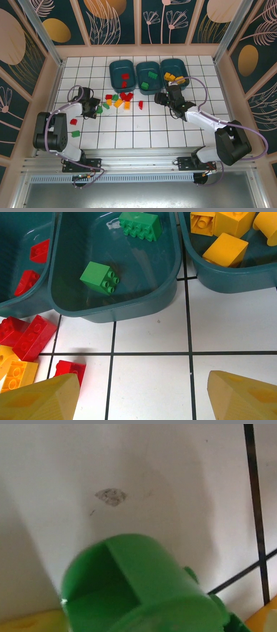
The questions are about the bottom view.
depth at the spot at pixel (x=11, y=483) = 7.0 cm
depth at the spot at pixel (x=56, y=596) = 9.0 cm
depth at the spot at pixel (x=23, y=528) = 7.6 cm
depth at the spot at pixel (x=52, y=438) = 6.9 cm
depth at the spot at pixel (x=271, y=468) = 10.1 cm
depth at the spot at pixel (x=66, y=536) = 8.2 cm
